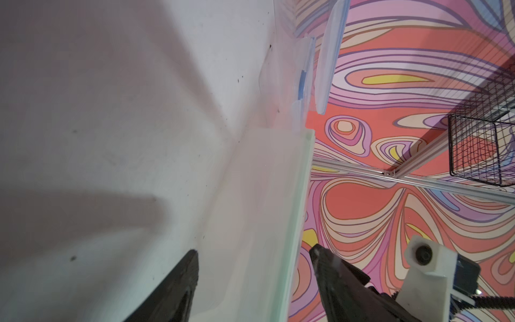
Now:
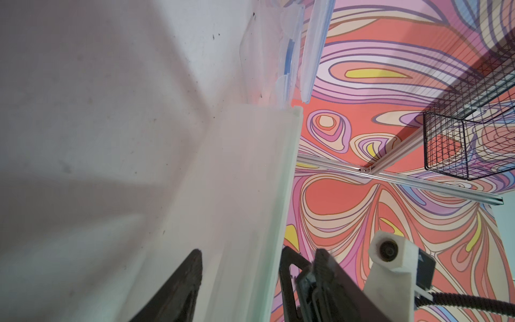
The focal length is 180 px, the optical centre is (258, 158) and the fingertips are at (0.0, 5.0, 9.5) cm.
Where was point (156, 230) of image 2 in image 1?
[198, 237]
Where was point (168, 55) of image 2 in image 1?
[206, 106]
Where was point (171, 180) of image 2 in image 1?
[209, 197]
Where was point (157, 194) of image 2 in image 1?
[200, 209]
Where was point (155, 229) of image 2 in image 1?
[197, 236]
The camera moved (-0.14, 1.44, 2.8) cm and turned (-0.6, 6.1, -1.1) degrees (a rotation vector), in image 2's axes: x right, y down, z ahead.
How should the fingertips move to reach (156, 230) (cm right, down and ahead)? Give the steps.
Same point in image 1: (198, 237)
Lens distortion: small
With the camera's turn undone = (198, 237) rotated by (0.6, -6.1, 1.1) degrees = (175, 237)
Disparity in x = 175 - 156 = 19 px
Pixels from centre = 175 - 258 = -83 px
Depth = (focal length × move right - pixels from centre × move ahead) / disparity = (180 × (-0.14) - (-83) × 2.8) / 19 = (-25.2 - (-232.4)) / 19 = 207.2 / 19 = 10.9 cm
Right of the camera ≈ -6.2 cm
Down from the camera ≈ 4.1 cm
From the fingertips = (right, down, depth) - fingertips = (-6.2, 4.1, 10.9) - (0.0, 5.0, 9.5) = (-6.2, -0.9, 1.4) cm
Would closing now pinch that exact spot? no
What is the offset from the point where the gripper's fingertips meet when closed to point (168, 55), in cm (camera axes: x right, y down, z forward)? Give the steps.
Same point in image 1: (206, 106)
Lens distortion: small
With the camera's turn undone = (206, 106) rotated by (0.6, -6.1, 1.1) degrees = (185, 101)
Disparity in y = 101 - 55 = 46 px
Pixels from centre = 101 - 158 = -57 px
Depth = (focal length × move down - pixels from centre × move ahead) / disparity = (180 × 1.44 - (-57) × 2.8) / 46 = (259.2 - (-159.6)) / 46 = 418.8 / 46 = 9.1 cm
Right of the camera ≈ -4.6 cm
Down from the camera ≈ -4.9 cm
From the fingertips = (right, down, depth) - fingertips = (-4.6, -4.9, 9.1) - (0.0, 5.0, 9.5) = (-4.6, -9.9, -0.4) cm
Would closing now pinch that exact spot? no
